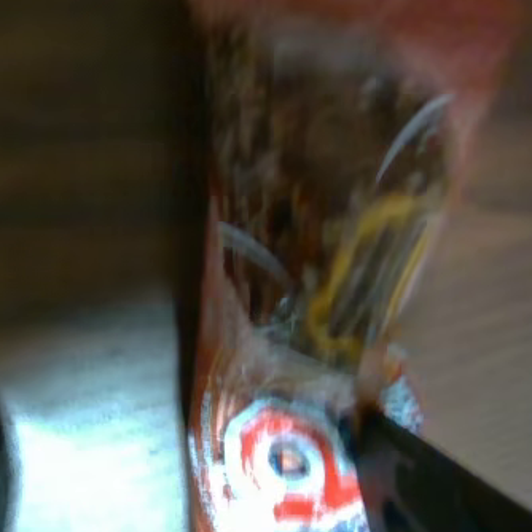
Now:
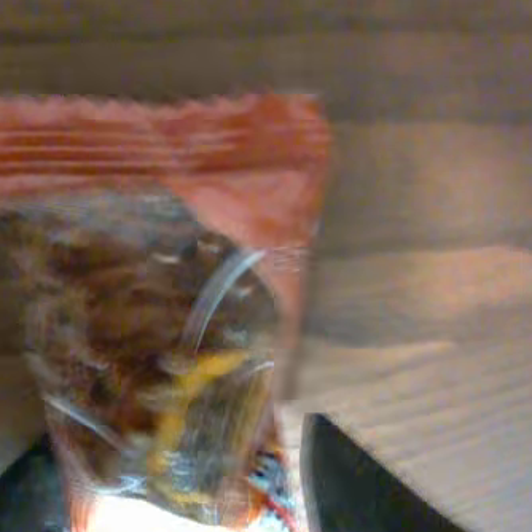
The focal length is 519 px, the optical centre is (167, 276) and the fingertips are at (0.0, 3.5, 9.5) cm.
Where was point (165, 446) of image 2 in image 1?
[332, 281]
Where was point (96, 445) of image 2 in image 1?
[262, 275]
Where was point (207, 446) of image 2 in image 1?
[365, 295]
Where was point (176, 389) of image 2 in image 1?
[352, 223]
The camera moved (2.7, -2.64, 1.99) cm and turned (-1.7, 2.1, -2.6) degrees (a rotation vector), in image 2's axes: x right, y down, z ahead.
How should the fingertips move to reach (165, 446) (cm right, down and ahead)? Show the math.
Match in image 1: (332, 281)
Lens distortion: small
Corrected for the turn = (332, 281) rotated by (1.7, -2.1, 2.6) degrees = (311, 273)
Parallax in y = 273 − 446 = -173 px
Pixels from centre = 273 − 276 = -3 px
Depth = (focal length × move down − pixels from centre × move ahead) / parallax = (519 × (-2.64) − (-3) × 1.99) / (-173) = (-1370.16 − (-5.97)) / (-173) = -1364.19 / (-173) = 7.9 cm
Right of the camera = (x − centre x) × depth / focal length = (165 − 167) × 7.9 / 519 = 0.0 cm
Down from the camera = (y − centre y) × depth / focal length = (446 − 276) × 7.9 / 519 = 2.6 cm
From the fingertips = (right, down, depth) − fingertips = (0.0, 2.6, 7.9) − (0.0, 3.5, 9.5) = (0.0, -0.9, -1.6) cm
Is that point where the fingertips would close? maybe
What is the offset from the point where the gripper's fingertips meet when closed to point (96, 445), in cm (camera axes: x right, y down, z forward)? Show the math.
Match in image 1: (262, 275)
Lens distortion: small
Corrected for the turn = (262, 275) rotated by (1.7, -2.1, 2.6) degrees = (243, 264)
Parallax in y = 264 − 445 = -181 px
Pixels from centre = 264 − 276 = -12 px
Depth = (focal length × move down − pixels from centre × move ahead) / parallax = (519 × (-2.64) − (-12) × 1.99) / (-181) = (-1370.16 − (-23.88)) / (-181) = -1346.28 / (-181) = 7.4 cm
Right of the camera = (x − centre x) × depth / focal length = (96 − 167) × 7.4 / 519 = -1.0 cm
Down from the camera = (y − centre y) × depth / focal length = (445 − 276) × 7.4 / 519 = 2.4 cm
From the fingertips = (right, down, depth) − fingertips = (-1.0, 2.4, 7.4) − (0.0, 3.5, 9.5) = (-1.0, -1.1, -2.1) cm
Is that point where the fingertips would close? maybe
